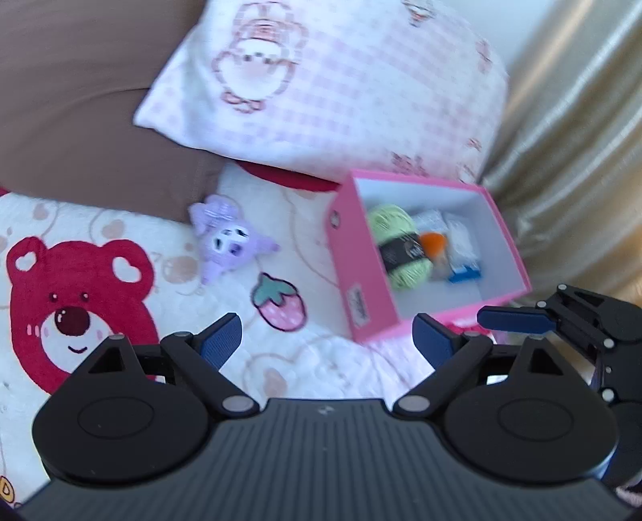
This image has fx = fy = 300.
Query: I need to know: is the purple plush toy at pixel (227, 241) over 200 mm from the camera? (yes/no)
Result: Yes.
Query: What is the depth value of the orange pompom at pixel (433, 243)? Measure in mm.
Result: 433 mm.
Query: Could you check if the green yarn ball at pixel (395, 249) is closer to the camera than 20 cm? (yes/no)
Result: No.
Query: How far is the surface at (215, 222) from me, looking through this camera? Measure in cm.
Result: 35.6 cm.
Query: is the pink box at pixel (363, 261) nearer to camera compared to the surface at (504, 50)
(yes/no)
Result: Yes.
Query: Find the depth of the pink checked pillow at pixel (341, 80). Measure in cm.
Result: 37.6 cm.
